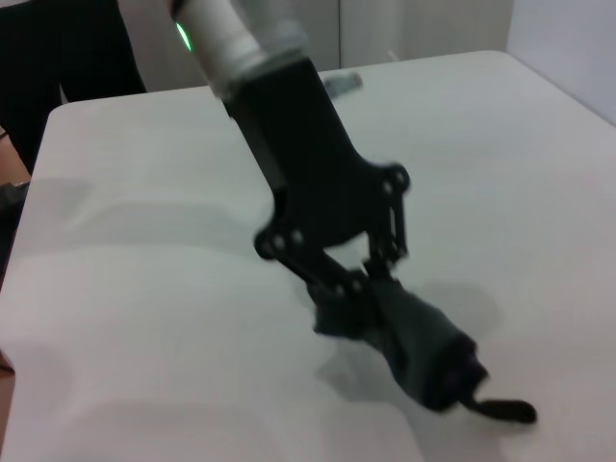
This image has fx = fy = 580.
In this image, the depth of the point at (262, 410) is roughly 13.7 in.
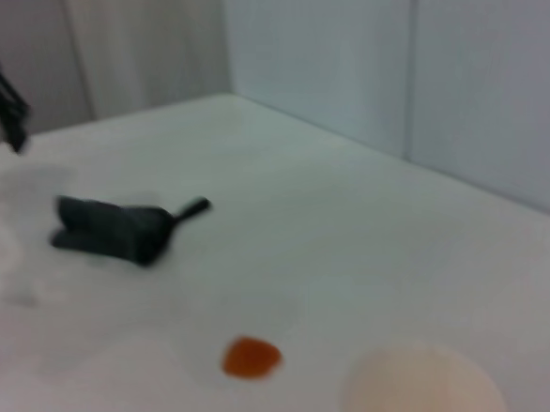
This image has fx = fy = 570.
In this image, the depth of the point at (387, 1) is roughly 24.0 in.
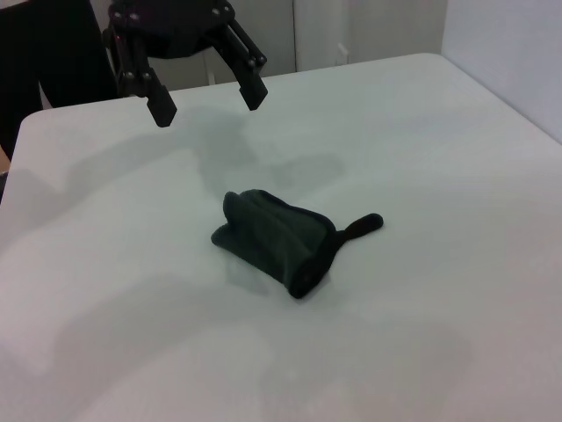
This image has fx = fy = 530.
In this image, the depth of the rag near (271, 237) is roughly 17.5 in.
